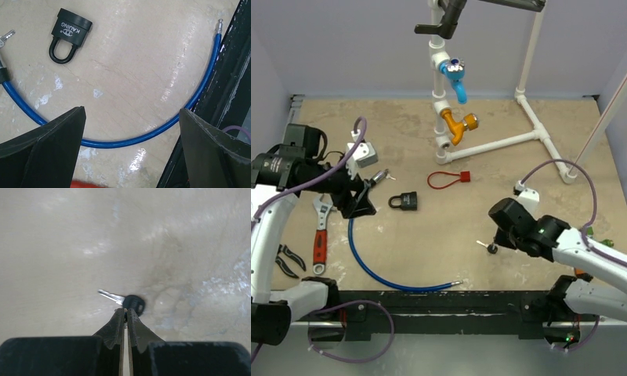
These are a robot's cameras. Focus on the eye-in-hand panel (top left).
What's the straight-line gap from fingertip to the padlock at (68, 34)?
245 millimeters

